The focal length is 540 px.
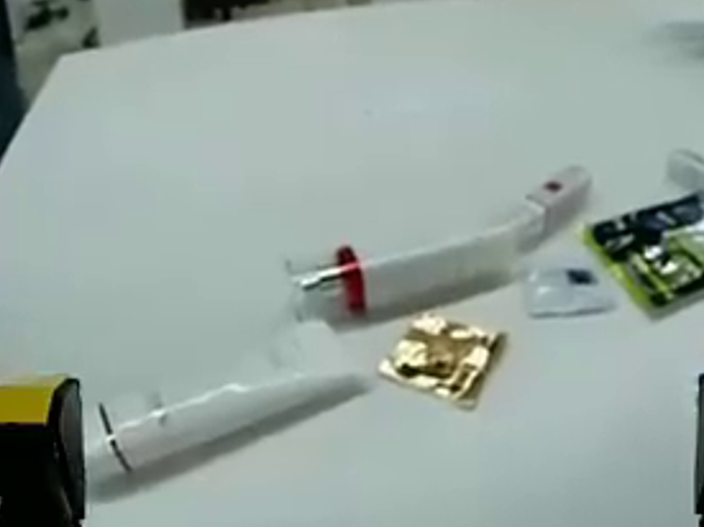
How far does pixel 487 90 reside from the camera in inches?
27.41

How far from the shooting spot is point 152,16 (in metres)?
2.08

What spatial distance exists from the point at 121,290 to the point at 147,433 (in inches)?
6.47

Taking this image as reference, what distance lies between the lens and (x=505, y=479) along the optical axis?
10.68 inches

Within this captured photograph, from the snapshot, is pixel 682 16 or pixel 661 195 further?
pixel 682 16

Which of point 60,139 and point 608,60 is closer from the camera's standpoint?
point 60,139

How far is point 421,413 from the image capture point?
0.31 meters

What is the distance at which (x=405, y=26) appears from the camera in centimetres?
97.7

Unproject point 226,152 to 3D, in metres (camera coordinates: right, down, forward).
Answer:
(-0.140, -0.120, 0.581)

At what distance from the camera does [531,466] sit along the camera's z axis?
0.904 feet

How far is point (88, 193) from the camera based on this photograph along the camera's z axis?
0.53m

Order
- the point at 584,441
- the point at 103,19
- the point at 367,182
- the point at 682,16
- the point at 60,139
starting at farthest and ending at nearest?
the point at 103,19 → the point at 682,16 → the point at 60,139 → the point at 367,182 → the point at 584,441

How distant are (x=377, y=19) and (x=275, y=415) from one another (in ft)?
3.05

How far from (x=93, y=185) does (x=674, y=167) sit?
0.61 m

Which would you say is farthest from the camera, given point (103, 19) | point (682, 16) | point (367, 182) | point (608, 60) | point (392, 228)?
point (103, 19)

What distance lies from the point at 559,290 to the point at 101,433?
31.8 cm

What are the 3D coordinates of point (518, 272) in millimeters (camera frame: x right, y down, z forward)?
(127, 10, 403)

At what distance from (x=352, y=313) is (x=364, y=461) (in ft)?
0.39

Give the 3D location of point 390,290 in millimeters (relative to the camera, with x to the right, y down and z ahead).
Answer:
(26, 19, 374)

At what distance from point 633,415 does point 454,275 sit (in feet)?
0.53

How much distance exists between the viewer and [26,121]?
2.275 ft

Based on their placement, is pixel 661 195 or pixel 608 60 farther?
pixel 608 60

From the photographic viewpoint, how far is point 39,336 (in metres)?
0.36
